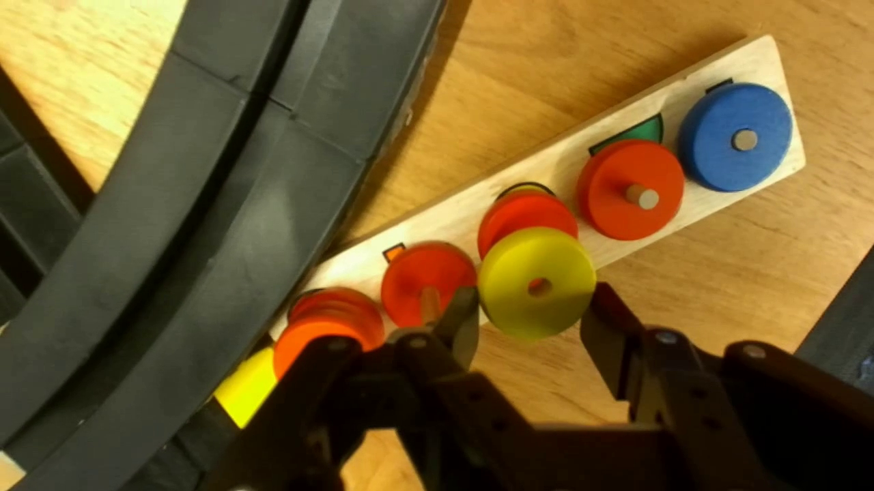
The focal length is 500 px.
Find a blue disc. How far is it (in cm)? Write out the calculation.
Location: (741, 106)
Edge pixels: (694, 106), (776, 167)
Apparent span = √((776 − 694)² + (167 − 106)²) = 102 px
Physical span ≈ 3.3 cm
Distance from the camera = focal length × physical span ÷ apparent span = 500 × 3.3 ÷ 102 = 16.2 cm
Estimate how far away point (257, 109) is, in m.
0.152
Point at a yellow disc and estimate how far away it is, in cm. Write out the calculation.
Location: (535, 270)
Edge pixels: (483, 309), (588, 256)
Apparent span = √((588 − 483)² + (309 − 256)²) = 118 px
Physical span ≈ 3.5 cm
Distance from the camera = focal length × physical span ÷ apparent span = 500 × 3.5 ÷ 118 = 14.8 cm
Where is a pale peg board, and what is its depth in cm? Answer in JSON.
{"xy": [444, 220], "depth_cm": 18.8}
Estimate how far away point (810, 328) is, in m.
0.230
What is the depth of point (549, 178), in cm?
18.3
